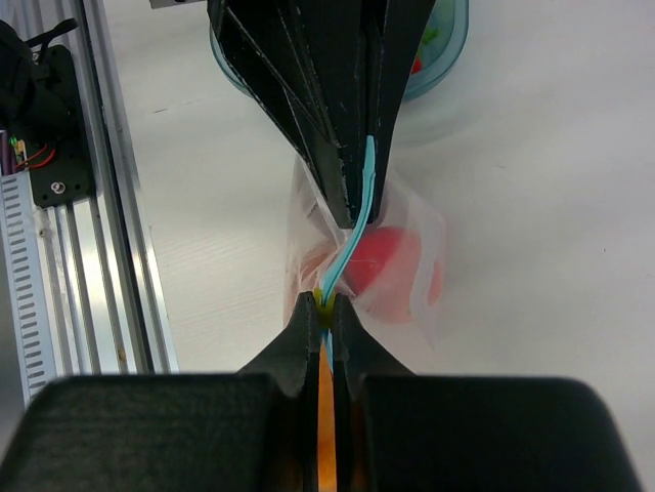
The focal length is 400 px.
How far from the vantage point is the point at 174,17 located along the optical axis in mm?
494

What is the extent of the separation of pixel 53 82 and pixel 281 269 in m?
0.365

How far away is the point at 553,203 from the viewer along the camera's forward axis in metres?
0.421

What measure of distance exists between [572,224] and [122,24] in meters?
0.582

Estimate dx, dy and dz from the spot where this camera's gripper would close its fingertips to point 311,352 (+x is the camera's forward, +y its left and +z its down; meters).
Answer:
(-0.059, 0.003, 0.004)

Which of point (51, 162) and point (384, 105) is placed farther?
point (51, 162)

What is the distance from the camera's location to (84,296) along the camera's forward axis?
44.2cm

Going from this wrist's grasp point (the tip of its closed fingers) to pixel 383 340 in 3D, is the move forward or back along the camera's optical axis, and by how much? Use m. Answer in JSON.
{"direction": "forward", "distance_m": 0.262}

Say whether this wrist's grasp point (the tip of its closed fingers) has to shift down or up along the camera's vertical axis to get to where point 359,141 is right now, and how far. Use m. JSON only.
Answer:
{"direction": "up", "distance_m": 0.052}

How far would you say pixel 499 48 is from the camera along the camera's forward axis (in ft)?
1.491

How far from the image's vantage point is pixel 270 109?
0.139m

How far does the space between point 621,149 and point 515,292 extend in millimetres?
196

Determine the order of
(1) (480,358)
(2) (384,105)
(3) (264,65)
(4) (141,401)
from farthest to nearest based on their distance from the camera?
1. (1) (480,358)
2. (3) (264,65)
3. (2) (384,105)
4. (4) (141,401)

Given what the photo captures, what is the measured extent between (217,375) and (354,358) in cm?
5.5

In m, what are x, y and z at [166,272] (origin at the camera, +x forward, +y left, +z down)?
(0.440, 0.182, 0.024)

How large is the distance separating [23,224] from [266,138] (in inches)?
11.87

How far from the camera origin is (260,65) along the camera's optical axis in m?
0.136

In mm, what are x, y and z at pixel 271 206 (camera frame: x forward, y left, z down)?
(443, 66, -48)

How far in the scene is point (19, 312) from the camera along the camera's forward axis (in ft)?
1.456

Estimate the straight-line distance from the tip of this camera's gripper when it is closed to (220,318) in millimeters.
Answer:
305

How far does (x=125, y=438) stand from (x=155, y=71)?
54.6cm

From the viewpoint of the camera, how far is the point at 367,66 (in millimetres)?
109

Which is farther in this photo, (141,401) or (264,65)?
(264,65)

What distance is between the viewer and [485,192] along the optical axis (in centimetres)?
42.8

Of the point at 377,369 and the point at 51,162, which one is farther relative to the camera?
the point at 51,162

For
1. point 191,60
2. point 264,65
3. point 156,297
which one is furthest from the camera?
point 191,60

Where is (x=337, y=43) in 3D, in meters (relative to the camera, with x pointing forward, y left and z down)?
(0.098, -0.001, -0.051)
